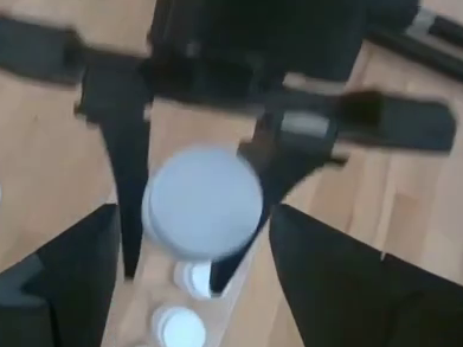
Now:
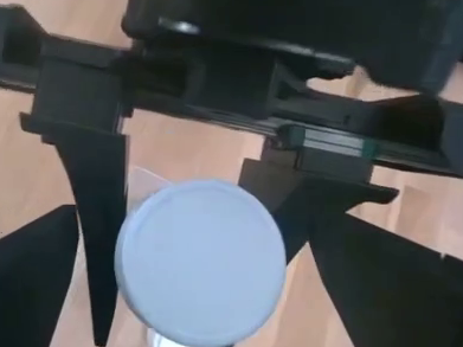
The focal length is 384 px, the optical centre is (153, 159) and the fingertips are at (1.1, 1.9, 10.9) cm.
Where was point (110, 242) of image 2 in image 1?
[138, 199]
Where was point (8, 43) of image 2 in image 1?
[65, 56]
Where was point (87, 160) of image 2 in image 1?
[121, 139]
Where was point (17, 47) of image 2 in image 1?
[68, 58]
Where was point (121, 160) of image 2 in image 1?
[146, 139]
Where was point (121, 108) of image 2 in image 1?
[145, 99]
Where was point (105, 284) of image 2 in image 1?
[133, 236]
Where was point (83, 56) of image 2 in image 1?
[117, 63]
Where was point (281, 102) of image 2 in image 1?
[265, 94]
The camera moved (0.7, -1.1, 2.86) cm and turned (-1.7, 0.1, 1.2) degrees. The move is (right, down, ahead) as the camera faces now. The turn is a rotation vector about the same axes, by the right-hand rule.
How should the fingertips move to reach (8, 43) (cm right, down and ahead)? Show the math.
Same point in image 1: (65, 56)
Lens distortion: small
Without the rotation = (65, 56) rotated by (1.7, -0.1, -1.2) degrees = (61, 46)
Parallax in x = 61 - 8 = 53 px
Pixels from centre = 61 - 153 = -92 px
Depth = (focal length · move right - pixels from centre · move ahead) / parallax = (384 · 0.7 - (-92) · 2.86) / 53 = (268.8 - (-263.12)) / 53 = 531.92 / 53 = 10.0 cm
Right of the camera = (x - centre x) · depth / focal length = (8 - 153) · 10.0 / 384 = -3.8 cm
Down from the camera = (y - centre y) · depth / focal length = (43 - 159) · 10.0 / 384 = -3.0 cm
From the fingertips = (right, down, depth) - fingertips = (-3.8, -3.0, 10.0) - (1.1, 1.9, 10.9) = (-4.9, -4.9, -0.9) cm
Between the fingers? no
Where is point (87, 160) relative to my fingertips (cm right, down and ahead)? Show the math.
Same point in image 1: (121, 139)
Lens distortion: small
Without the rotation = (121, 139) rotated by (1.7, -0.1, -1.2) degrees = (120, 128)
Parallax in x = 120 - 87 = 33 px
Pixels from centre = 120 - 153 = -33 px
Depth = (focal length · move right - pixels from centre · move ahead) / parallax = (384 · 0.7 - (-33) · 2.86) / 33 = (268.8 - (-94.38)) / 33 = 363.18 / 33 = 11.0 cm
Right of the camera = (x - centre x) · depth / focal length = (87 - 153) · 11.0 / 384 = -1.9 cm
Down from the camera = (y - centre y) · depth / focal length = (160 - 159) · 11.0 / 384 = 0.0 cm
From the fingertips = (right, down, depth) - fingertips = (-1.9, 0.0, 11.0) - (1.1, 1.9, 10.9) = (-3.0, -1.9, 0.1) cm
Between the fingers? maybe
